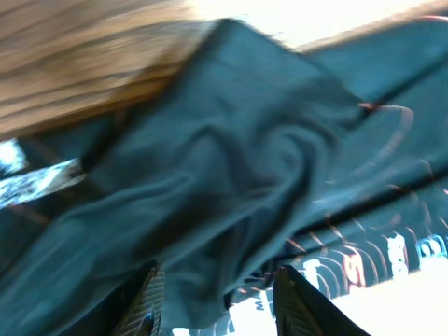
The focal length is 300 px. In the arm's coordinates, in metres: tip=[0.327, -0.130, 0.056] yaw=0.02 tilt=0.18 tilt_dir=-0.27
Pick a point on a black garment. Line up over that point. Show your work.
Black garment: at (293, 135)
Where the gripper would land: (198, 175)
Error right in the image ≈ 0.045 m
Error up in the image ≈ 0.020 m
Image right, in the arm's axes = (cos(yaw), sin(yaw)) = (cos(0.02), sin(0.02)) = (1.000, 0.020)
Image up, in the arm's axes = (-sin(yaw), cos(yaw)) = (-0.020, 1.000)
Move = error right × image right + error up × image up = 0.045 × (1.000, 0.020) + 0.020 × (-0.020, 1.000) = (0.045, 0.021) m
New position = tip + move = (0.327, -0.130) + (0.045, 0.021) = (0.372, -0.109) m
Distance to move = √(0.045² + 0.021²) = 0.050 m
Lined up before the move (within 0.02 m)? 0.050 ≥ 0.02, so no
